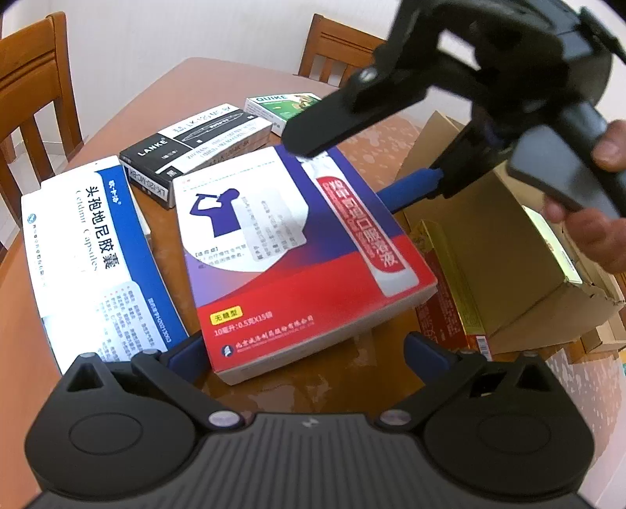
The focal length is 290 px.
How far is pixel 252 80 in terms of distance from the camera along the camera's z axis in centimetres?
44.3

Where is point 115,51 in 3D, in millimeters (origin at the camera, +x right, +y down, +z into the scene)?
(-821, -901, 784)

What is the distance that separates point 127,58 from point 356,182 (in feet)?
4.31

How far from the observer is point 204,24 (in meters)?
0.78

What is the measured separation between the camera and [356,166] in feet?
1.14

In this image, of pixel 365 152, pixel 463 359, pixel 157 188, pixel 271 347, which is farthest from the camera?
pixel 365 152

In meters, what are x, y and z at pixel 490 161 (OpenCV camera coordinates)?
(0.102, -0.058, 0.137)

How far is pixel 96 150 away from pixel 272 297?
0.26m

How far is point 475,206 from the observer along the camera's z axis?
7.55 inches

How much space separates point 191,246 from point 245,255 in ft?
0.10

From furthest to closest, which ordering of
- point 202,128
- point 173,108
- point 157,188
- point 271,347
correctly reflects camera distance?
point 173,108
point 202,128
point 157,188
point 271,347

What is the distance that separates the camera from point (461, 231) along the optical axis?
0.672 ft

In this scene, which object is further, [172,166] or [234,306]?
[172,166]

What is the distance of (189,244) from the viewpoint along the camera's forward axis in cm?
14.4

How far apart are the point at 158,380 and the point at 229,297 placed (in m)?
0.06

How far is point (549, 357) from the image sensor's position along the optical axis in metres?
0.24

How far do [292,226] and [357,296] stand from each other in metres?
0.05

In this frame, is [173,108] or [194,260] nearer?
[194,260]

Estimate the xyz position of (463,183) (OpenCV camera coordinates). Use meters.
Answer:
(0.095, -0.051, 0.161)

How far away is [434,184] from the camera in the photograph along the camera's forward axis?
0.548 feet

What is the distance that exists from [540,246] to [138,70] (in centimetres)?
140.2

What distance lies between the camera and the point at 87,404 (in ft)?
0.17

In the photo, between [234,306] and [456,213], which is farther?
[456,213]
